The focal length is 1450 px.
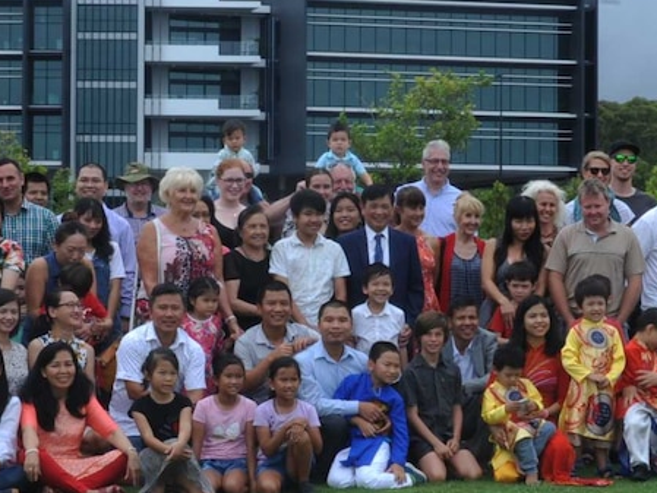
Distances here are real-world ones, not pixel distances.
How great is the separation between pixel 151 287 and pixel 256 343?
3.01 ft

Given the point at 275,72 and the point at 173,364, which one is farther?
the point at 275,72

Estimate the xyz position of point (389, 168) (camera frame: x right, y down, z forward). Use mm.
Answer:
(2561, -3233, 60178)

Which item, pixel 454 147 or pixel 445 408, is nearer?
pixel 445 408

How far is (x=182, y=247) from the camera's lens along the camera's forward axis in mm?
10805

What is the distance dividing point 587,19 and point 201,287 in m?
70.4

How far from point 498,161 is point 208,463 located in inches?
2606

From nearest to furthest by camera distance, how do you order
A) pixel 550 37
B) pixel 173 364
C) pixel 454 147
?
pixel 173 364 → pixel 454 147 → pixel 550 37

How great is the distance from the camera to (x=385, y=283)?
34.9ft

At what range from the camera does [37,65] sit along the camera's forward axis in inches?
2983

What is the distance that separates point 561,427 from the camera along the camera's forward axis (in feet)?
35.0

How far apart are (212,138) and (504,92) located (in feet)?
51.1

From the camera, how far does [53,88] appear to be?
248ft

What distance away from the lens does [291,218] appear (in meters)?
11.8

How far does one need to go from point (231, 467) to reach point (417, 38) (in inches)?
2657

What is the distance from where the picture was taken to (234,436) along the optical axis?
10.0 metres

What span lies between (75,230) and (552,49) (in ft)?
227

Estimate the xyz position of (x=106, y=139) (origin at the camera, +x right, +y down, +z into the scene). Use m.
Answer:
(-11.38, -5.47, 73.84)

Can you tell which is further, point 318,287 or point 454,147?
point 454,147

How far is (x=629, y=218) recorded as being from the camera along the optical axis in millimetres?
11900

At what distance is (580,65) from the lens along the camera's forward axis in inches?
3027

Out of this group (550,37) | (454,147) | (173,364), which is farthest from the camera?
(550,37)

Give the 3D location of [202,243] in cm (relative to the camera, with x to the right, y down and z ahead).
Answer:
(-95, -2, 1091)
